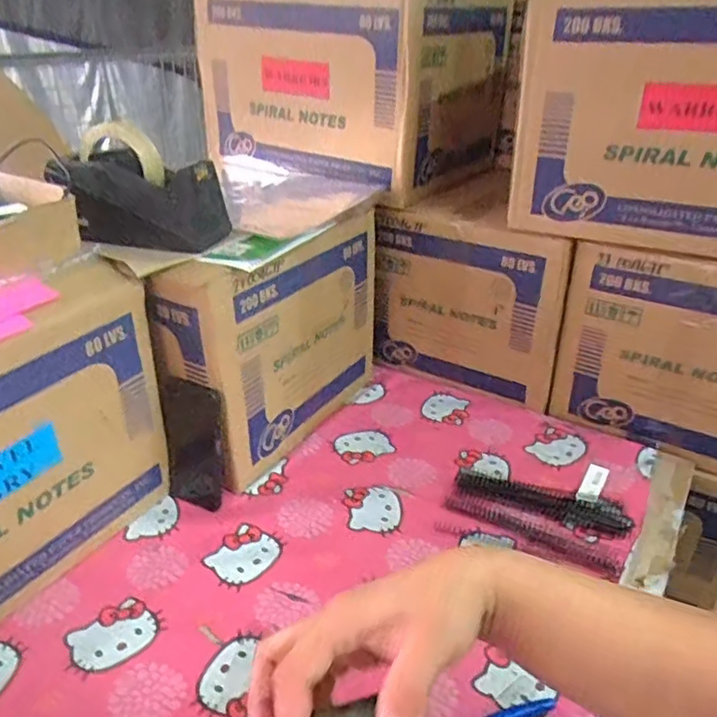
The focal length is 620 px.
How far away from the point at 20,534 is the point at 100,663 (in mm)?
148

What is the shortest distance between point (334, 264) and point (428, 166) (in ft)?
0.792

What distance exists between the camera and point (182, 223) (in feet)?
2.275

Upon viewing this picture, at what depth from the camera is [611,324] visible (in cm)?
83.8

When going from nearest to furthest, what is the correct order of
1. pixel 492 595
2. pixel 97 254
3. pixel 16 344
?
pixel 492 595 < pixel 16 344 < pixel 97 254

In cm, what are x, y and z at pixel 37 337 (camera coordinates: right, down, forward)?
(-29.8, -1.9, 57.5)

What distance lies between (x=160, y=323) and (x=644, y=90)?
23.94 inches

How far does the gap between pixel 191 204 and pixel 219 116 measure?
0.417 metres

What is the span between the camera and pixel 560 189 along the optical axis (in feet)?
2.561

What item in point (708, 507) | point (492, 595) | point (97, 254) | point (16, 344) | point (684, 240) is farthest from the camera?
point (708, 507)

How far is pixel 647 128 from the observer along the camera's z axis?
71.8 centimetres

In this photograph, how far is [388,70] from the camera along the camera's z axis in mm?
830

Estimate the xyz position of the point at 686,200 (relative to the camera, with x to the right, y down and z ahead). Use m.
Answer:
(0.415, -0.200, 0.779)

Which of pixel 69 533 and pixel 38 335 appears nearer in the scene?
pixel 38 335

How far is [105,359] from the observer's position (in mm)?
643

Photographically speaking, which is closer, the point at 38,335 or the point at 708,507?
the point at 38,335

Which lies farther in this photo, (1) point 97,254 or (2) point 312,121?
(2) point 312,121

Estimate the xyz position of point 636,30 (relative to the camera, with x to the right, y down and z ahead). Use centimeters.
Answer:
(32.5, -38.4, 72.0)

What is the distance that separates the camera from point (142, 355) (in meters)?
0.685

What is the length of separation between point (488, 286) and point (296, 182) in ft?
1.152

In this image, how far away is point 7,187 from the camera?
2.213ft

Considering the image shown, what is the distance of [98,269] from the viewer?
0.640 m

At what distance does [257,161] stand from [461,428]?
21.71 inches
